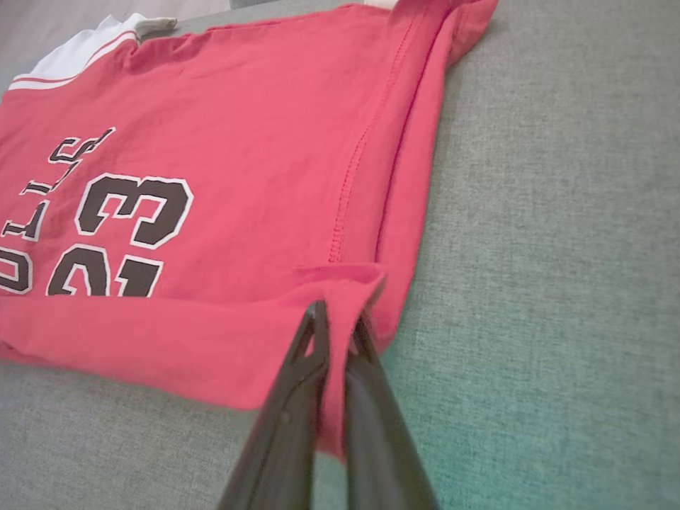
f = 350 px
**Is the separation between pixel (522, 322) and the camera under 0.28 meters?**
Yes.

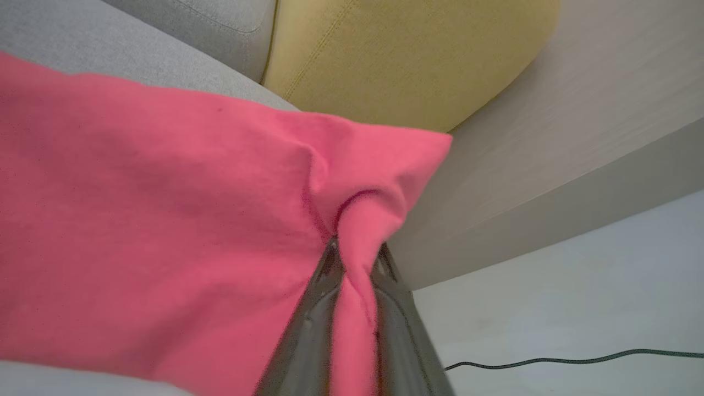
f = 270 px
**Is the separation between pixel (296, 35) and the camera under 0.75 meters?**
Yes.

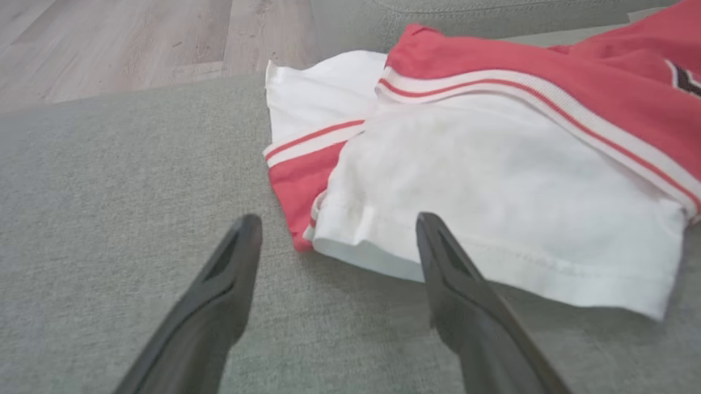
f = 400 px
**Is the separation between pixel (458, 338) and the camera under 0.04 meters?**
No.

